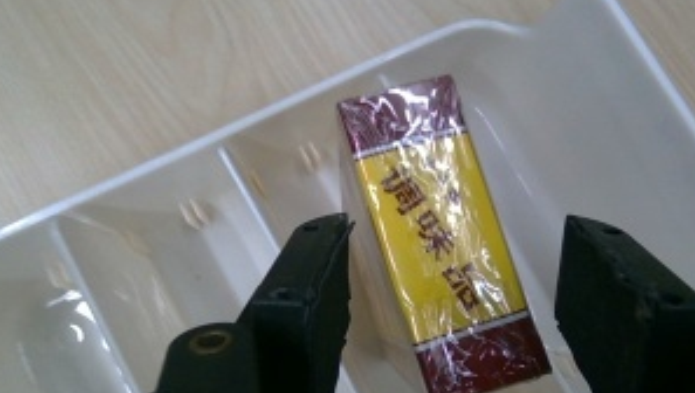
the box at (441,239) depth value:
9cm
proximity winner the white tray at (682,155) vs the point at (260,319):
The point at (260,319)
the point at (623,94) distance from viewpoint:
20cm
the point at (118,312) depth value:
20cm
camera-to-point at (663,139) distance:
19cm
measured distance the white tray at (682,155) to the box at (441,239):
15cm
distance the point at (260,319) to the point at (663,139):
19cm
